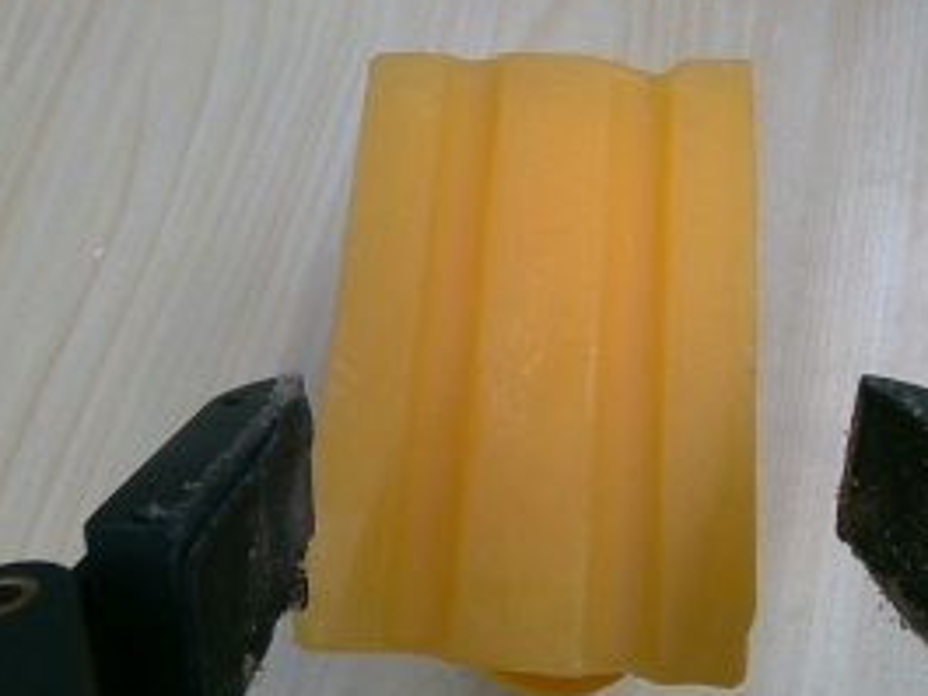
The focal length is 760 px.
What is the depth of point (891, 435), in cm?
8.8
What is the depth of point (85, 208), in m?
0.236
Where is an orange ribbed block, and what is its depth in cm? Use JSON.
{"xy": [534, 543], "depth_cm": 11.6}
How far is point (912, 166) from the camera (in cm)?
22.0
